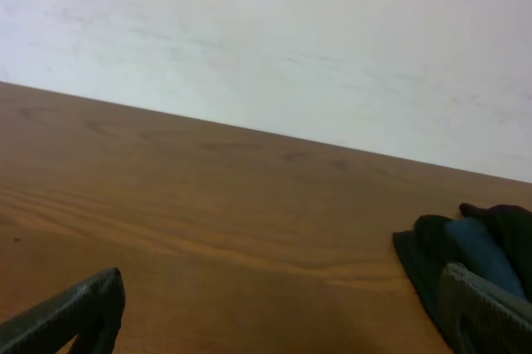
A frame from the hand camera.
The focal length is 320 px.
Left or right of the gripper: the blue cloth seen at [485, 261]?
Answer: The blue cloth seen at [485, 261]? right.
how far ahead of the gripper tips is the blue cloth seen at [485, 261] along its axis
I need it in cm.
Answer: About 20.8 cm, forward only.
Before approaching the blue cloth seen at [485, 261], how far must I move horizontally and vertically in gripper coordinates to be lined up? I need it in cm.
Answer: It's 22.7 cm to the right and 15.9 cm down.
